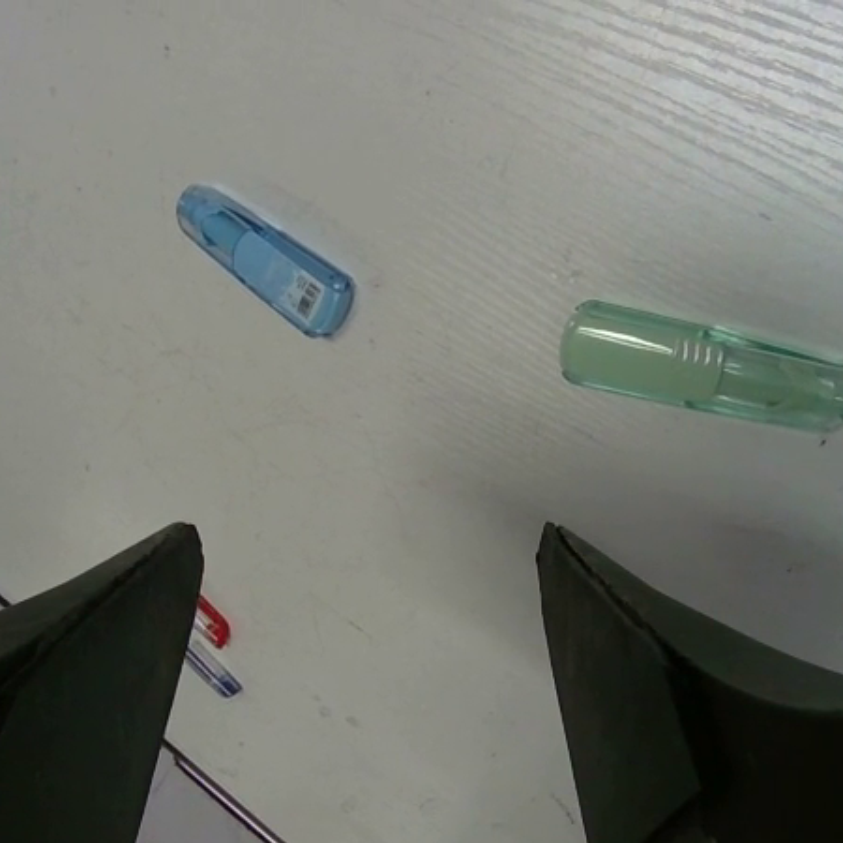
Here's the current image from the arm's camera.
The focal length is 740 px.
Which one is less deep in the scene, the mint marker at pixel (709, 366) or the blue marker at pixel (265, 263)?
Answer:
the mint marker
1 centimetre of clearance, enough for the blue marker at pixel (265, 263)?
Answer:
no
